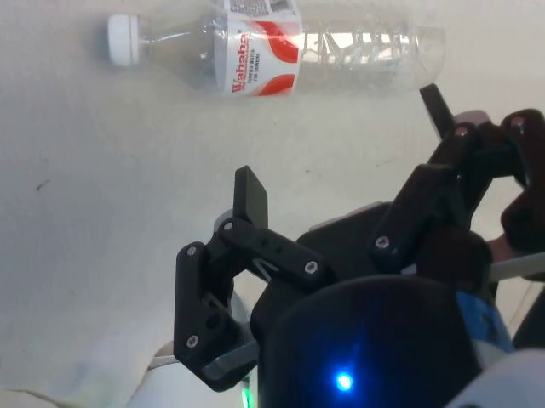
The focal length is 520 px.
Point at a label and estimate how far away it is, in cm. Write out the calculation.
Location: (261, 59)
Opposite edges: (226, 48), (301, 48)
Size in the image = 301 - 226 = 75 px
True size ~ 4.8 cm
Depth = focal length * true size / size in the image = 520 * 4.8 / 75 = 33.3 cm
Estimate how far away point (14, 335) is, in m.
0.527
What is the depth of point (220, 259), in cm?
17.9
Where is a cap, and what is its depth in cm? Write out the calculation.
Location: (123, 50)
Opposite edges: (108, 40), (138, 39)
Size in the image = sqrt((138 - 108)**2 + (40 - 39)**2) = 30 px
True size ~ 1.8 cm
Depth = focal length * true size / size in the image = 520 * 1.8 / 30 = 31.2 cm
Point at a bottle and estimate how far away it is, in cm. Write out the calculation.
Location: (230, 47)
Opposite edges: (109, 48), (444, 48)
Size in the image = 444 - 109 = 335 px
True size ~ 22.3 cm
Depth = focal length * true size / size in the image = 520 * 22.3 / 335 = 34.6 cm
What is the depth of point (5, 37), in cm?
35.4
